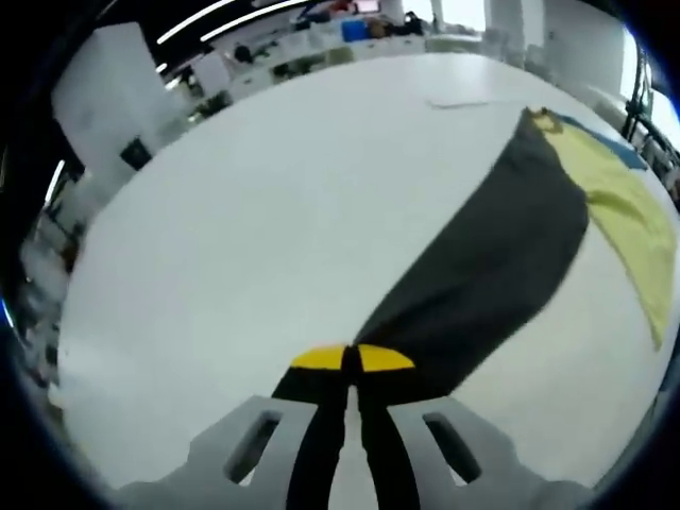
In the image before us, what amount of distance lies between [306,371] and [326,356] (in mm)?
15

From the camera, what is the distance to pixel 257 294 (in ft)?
0.589

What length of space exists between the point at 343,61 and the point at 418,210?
257.9 cm

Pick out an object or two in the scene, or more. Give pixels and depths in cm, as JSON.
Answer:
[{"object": "faint flat sheet", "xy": [459, 102], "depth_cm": 31.6}, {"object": "dark sleeve", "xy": [478, 266], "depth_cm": 14.3}, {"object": "table", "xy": [266, 234], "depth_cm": 21.7}]

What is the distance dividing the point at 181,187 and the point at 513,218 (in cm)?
52.4

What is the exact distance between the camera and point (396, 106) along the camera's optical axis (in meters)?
0.331

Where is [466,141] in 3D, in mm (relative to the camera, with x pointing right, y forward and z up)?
(155, 243, 140)

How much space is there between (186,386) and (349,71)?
824mm

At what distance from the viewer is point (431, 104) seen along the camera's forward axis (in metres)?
0.321

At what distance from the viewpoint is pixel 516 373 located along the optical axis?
10.3 cm

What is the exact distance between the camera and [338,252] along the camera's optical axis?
0.614ft

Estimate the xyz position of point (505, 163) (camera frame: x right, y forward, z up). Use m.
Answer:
(0.181, 0.202, 0.099)

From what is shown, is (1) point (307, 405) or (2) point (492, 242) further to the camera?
(2) point (492, 242)

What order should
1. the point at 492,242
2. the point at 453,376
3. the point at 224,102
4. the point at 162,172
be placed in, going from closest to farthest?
1. the point at 453,376
2. the point at 492,242
3. the point at 162,172
4. the point at 224,102

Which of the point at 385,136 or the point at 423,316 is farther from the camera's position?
the point at 385,136

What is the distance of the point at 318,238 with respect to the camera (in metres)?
0.200

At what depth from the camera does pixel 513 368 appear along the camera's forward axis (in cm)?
10.6

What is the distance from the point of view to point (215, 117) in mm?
624
